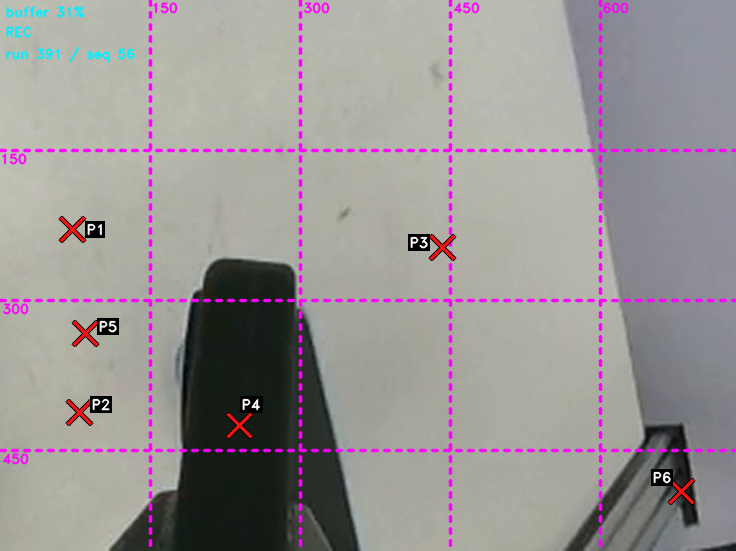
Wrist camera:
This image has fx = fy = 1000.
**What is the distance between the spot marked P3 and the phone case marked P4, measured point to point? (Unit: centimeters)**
44.5 centimetres.

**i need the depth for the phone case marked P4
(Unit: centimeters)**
11.4 centimetres.

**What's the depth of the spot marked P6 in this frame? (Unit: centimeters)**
83.6 centimetres.

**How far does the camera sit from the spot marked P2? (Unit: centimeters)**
34.5 centimetres.

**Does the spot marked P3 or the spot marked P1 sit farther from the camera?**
The spot marked P3.

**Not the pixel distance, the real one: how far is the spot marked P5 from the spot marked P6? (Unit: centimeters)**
62.5 centimetres.

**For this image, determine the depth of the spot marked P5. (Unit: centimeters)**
35.0 centimetres.

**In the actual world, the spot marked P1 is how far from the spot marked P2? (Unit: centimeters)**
6.5 centimetres.

